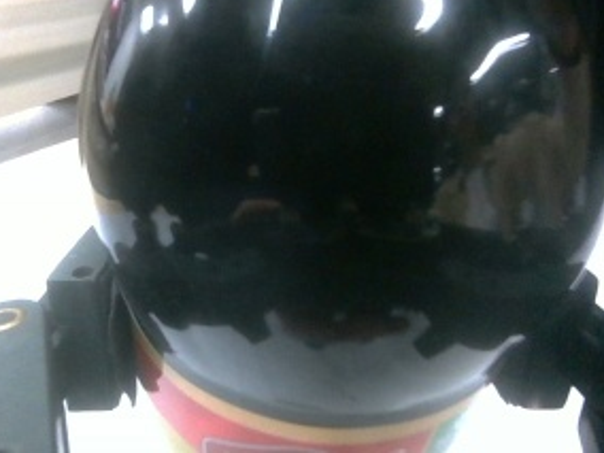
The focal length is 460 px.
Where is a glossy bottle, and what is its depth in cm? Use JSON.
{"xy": [349, 149], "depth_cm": 4.6}
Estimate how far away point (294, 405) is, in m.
0.064
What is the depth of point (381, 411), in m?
0.065
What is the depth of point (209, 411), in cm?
7.1
